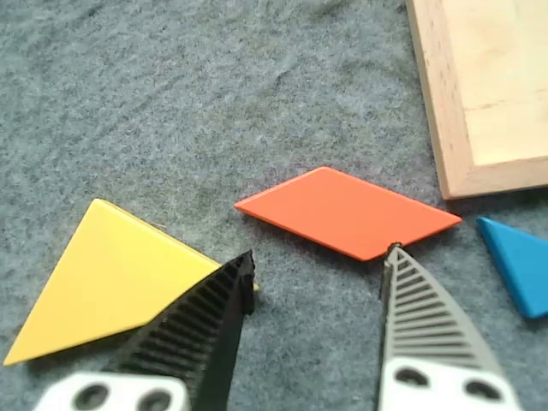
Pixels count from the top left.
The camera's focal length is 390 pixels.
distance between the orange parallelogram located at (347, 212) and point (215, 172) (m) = 0.051
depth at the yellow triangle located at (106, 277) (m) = 0.134
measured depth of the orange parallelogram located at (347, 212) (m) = 0.128
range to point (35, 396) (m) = 0.142
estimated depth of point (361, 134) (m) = 0.139
